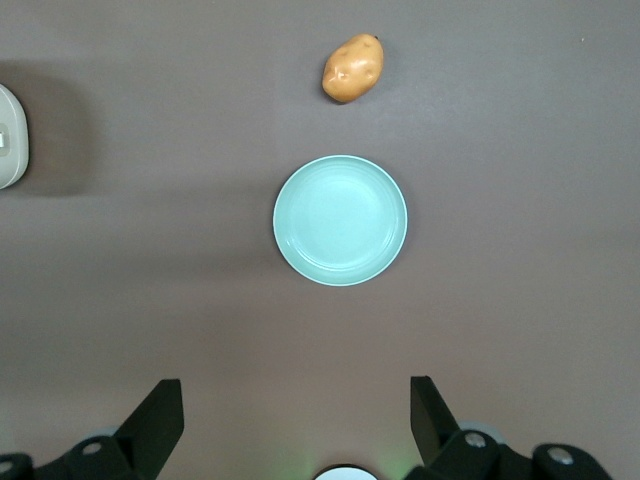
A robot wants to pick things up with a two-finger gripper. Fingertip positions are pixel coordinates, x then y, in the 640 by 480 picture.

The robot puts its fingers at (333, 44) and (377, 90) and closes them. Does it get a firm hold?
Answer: Yes

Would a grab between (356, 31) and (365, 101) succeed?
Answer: Yes

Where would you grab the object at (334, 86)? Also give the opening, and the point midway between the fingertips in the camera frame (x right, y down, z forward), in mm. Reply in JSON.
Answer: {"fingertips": [[334, 42], [371, 98]], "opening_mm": 87, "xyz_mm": [39, -230, 520]}

